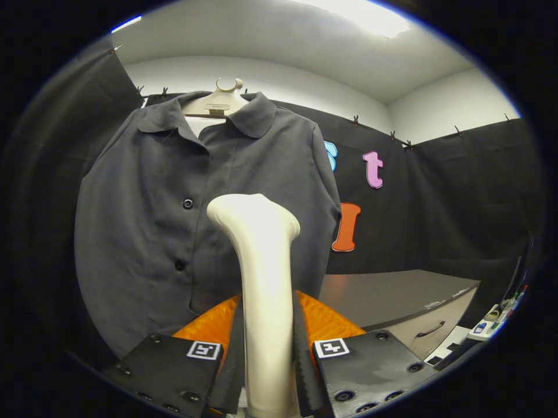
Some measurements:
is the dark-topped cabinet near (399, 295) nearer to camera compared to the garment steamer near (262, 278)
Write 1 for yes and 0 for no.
0
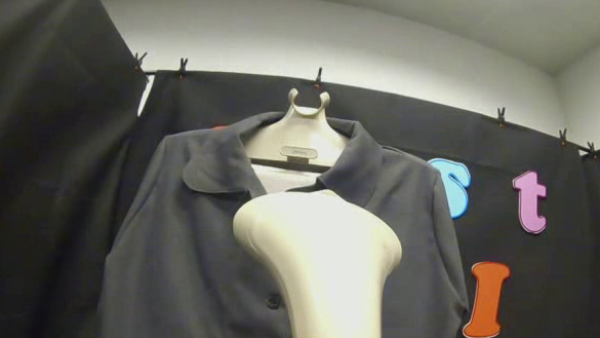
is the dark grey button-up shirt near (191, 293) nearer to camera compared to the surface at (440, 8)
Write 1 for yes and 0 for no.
1
